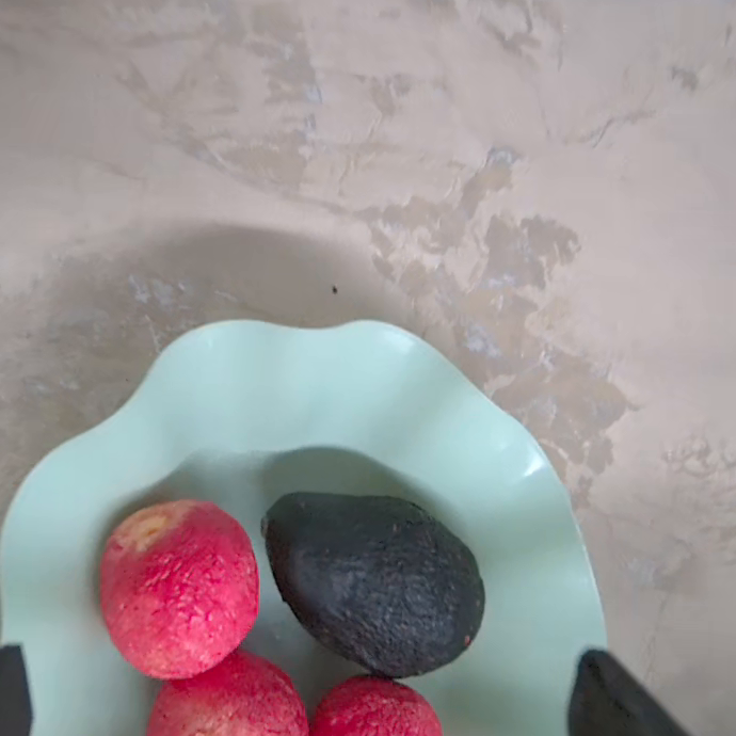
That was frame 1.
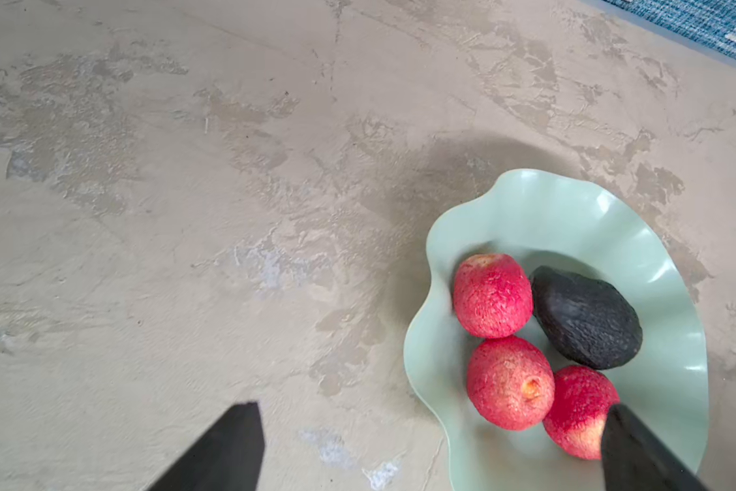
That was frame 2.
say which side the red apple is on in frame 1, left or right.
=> Left.
